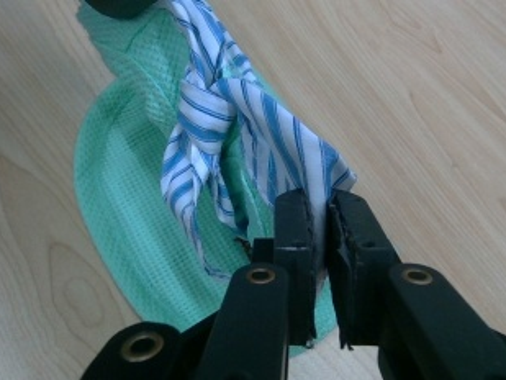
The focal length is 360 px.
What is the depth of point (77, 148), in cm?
18.1
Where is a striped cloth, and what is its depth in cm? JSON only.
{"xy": [292, 159], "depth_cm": 8.7}
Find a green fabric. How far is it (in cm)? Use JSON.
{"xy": [174, 295], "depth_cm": 16.5}
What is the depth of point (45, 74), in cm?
20.0
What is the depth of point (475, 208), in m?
0.216
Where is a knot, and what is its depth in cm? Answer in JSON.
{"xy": [205, 110], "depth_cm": 9.7}
